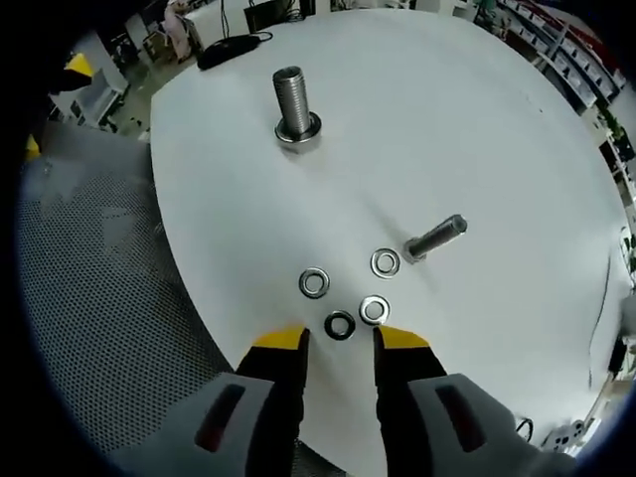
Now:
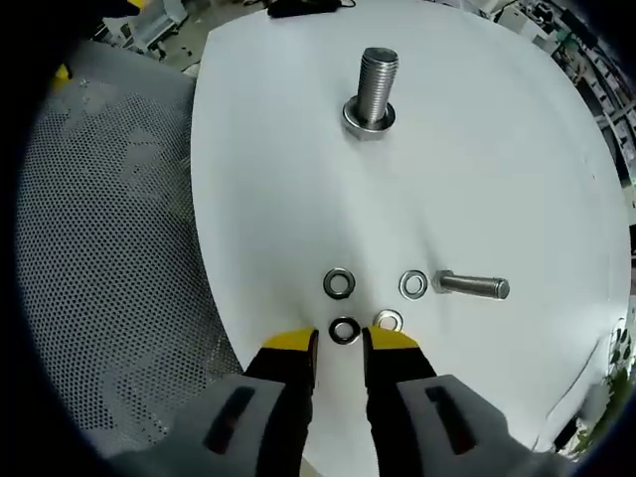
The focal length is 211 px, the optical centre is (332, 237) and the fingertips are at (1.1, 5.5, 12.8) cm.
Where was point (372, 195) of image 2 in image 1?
[320, 196]
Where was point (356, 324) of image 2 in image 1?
[350, 318]
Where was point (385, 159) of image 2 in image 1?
[323, 162]
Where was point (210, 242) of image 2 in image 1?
[195, 285]
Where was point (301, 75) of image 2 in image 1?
[236, 113]
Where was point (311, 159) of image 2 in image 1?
[260, 182]
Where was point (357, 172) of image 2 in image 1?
[302, 180]
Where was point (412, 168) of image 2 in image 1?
[351, 161]
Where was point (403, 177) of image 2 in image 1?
[345, 171]
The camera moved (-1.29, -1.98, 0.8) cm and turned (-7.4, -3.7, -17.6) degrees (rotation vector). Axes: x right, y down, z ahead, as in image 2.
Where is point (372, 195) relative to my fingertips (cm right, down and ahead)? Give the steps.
In image 1: (320, 196)
Lens distortion: small
With the camera's turn undone = (320, 196) rotated by (7.4, 3.7, 17.6) degrees = (351, 168)
Shift in y = 168 - 195 = -27 px
Pixels from centre = 168 - 237 = -69 px
Depth = (focal length * move down - pixels from centre * move ahead) / shift = (211 * (-1.98) - (-69) * 0.8) / (-27) = (-417.78 - (-55.2)) / (-27) = -362.58 / (-27) = 13.4 cm
Right of the camera = (x - centre x) * depth / focal length = (372 - 332) * 13.4 / 211 = 2.5 cm
Down from the camera = (y - centre y) * depth / focal length = (195 - 237) * 13.4 / 211 = -2.7 cm
Offset = (right, down, depth) - fingertips = (2.5, -2.7, 13.4) - (1.1, 5.5, 12.8) = (1.4, -8.2, 0.6) cm
Between the fingers? no
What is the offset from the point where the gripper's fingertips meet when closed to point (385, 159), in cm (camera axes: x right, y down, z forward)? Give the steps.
In image 1: (323, 162)
Lens distortion: small
With the camera's turn undone = (323, 162) rotated by (7.4, 3.7, 17.6) degrees = (365, 133)
Shift in y = 133 - 159 = -26 px
Pixels from centre = 133 - 237 = -104 px
Depth = (focal length * move down - pixels from centre * move ahead) / shift = (211 * (-1.98) - (-104) * 0.8) / (-26) = (-417.78 - (-83.2)) / (-26) = -334.58 / (-26) = 12.9 cm
Right of the camera ~ 3.5 cm
Down from the camera ~ -5.1 cm
Offset = (right, down, depth) - fingertips = (3.5, -5.1, 12.9) - (1.1, 5.5, 12.8) = (2.4, -10.6, 0.1) cm
Between the fingers? no
